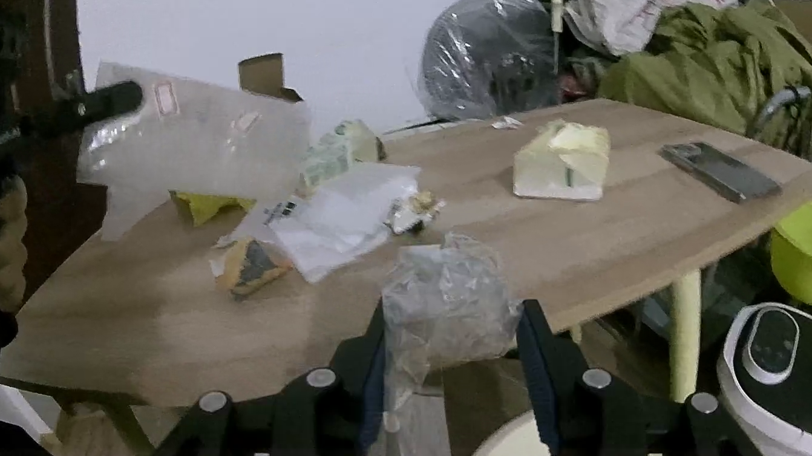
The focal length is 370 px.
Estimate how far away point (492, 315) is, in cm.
11.2
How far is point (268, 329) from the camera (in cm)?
24.5
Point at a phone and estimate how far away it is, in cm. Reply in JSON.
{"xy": [720, 172], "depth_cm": 33.8}
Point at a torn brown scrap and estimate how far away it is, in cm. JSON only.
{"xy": [252, 265], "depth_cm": 27.4}
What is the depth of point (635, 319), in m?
1.02
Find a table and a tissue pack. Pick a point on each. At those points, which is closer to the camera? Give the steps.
Table: at (572, 265), depth ≈ 26.9 cm
Tissue pack: at (563, 162), depth ≈ 35.1 cm
Comparison: 26.9 < 35.1
Closer: table
